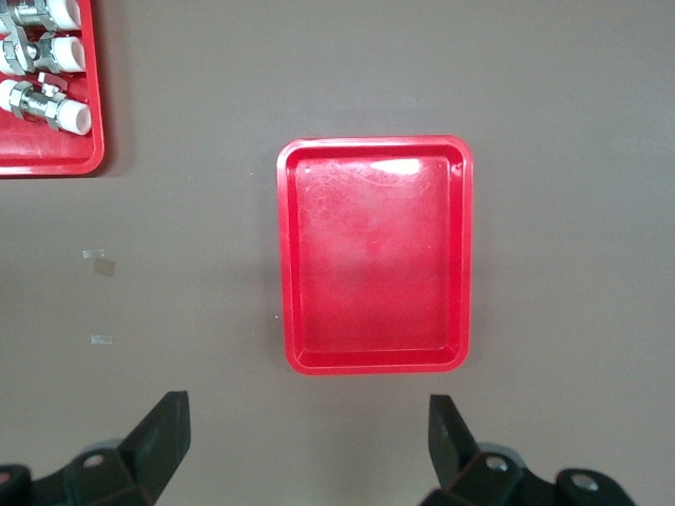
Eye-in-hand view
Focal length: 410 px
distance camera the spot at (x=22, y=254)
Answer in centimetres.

59.7

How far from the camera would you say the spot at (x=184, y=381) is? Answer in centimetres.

62.4

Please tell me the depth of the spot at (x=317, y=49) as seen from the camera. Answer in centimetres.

55.3

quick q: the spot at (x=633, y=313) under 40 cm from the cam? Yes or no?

no

